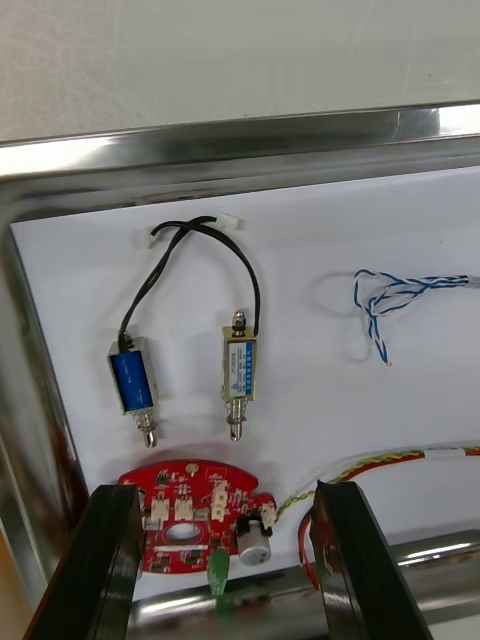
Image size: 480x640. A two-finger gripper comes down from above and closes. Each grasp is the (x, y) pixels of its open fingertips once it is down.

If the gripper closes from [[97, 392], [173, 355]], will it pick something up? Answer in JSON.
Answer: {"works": true}

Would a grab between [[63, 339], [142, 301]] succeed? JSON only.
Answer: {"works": false, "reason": "misses"}

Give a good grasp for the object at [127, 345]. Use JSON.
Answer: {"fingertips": [[94, 392], [179, 373]]}

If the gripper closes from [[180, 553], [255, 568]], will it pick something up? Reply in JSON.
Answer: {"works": true}

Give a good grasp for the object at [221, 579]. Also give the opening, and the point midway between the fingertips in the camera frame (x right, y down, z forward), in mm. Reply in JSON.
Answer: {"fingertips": [[188, 562], [243, 569]], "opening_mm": 31, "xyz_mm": [-8, 138, 210]}

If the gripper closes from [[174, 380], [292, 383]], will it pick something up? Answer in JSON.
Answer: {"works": true}

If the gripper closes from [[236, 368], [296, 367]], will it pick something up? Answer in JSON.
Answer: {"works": false, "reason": "finger_hits_object"}

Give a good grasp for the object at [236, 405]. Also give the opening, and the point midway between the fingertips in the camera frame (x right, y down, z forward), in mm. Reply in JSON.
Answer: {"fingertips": [[195, 383], [272, 385]], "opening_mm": 36, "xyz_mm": [2, 34, 182]}

